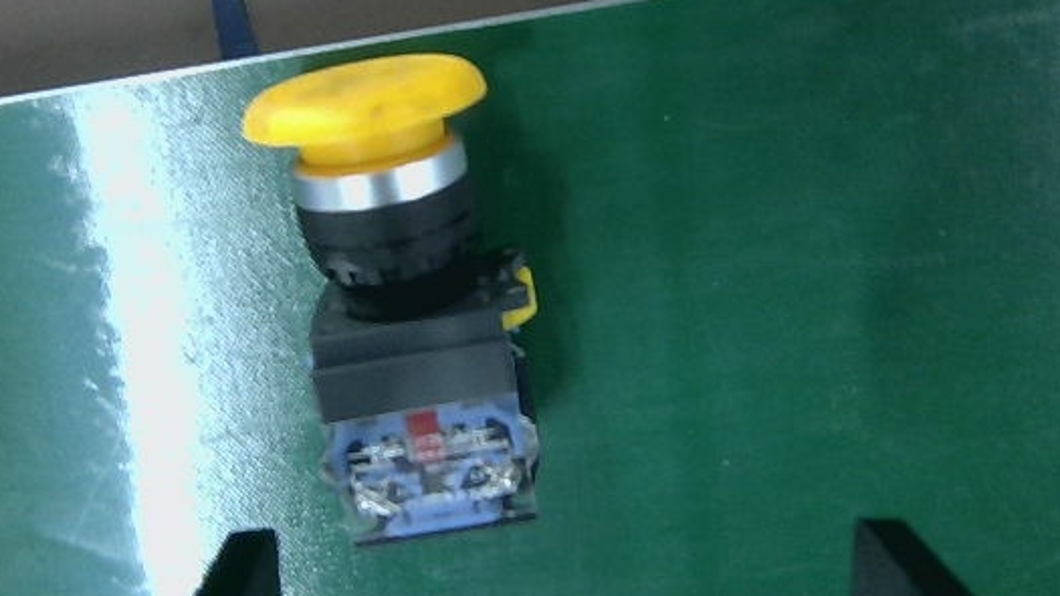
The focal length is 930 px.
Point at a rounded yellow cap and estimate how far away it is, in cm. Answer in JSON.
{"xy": [368, 114], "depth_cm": 14.6}
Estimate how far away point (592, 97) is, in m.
0.172
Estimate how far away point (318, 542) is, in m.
0.186
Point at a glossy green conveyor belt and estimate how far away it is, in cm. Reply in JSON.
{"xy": [816, 209], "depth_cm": 17.5}
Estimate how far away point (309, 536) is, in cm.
18.6
